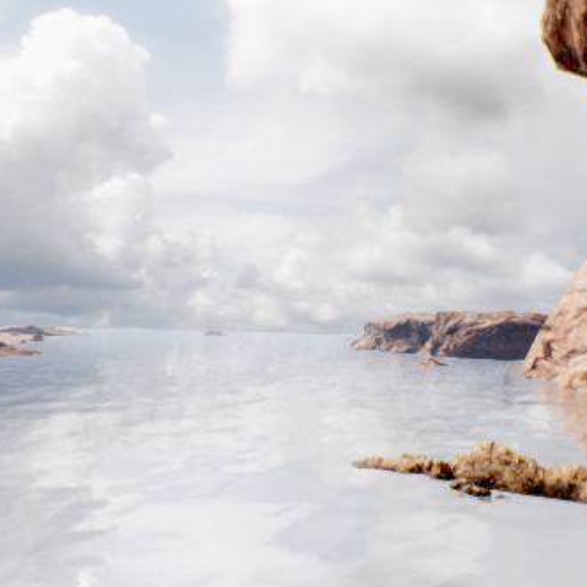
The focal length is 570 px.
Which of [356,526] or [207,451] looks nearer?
[356,526]

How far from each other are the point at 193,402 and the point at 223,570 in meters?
49.6

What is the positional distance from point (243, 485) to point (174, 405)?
3458 cm

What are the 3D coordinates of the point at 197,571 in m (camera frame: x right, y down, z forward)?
(-3.82, 11.18, 25.21)

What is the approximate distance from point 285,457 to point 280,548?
18.0 meters

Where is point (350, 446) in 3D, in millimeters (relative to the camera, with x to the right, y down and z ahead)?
(5071, 12494, 49515)

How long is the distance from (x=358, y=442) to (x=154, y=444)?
17.1 meters

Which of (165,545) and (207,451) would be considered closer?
(165,545)

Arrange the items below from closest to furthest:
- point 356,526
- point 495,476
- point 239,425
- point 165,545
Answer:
point 165,545 → point 356,526 → point 495,476 → point 239,425

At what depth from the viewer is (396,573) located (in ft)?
82.4

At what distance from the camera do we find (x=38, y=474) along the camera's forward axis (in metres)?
39.8

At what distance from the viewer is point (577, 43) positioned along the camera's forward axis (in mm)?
22755

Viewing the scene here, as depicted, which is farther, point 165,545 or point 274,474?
point 274,474

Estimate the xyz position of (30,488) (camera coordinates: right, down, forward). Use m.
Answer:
(-15.40, 11.23, 36.43)

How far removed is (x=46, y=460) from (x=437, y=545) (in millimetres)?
28868

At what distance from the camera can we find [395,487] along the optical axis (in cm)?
3764

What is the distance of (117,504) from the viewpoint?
3384cm

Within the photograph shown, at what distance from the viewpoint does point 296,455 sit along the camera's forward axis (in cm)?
4621

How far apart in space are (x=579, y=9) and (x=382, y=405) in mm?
58334

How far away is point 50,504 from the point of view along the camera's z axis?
33771 mm

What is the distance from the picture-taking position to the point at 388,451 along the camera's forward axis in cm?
4786

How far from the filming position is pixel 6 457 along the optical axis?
44.5 m

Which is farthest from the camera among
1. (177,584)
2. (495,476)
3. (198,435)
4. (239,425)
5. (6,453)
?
(239,425)
